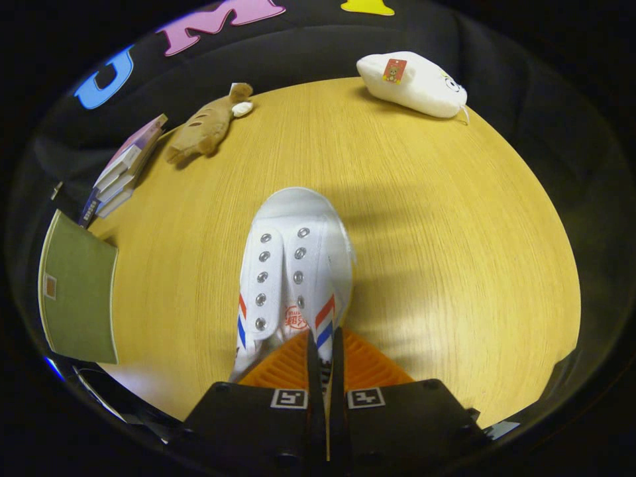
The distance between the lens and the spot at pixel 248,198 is 254 millimetres.
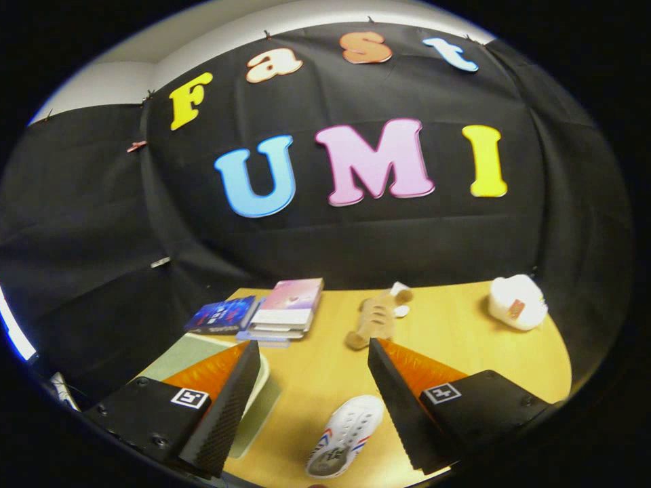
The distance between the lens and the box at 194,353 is 381 millimetres.
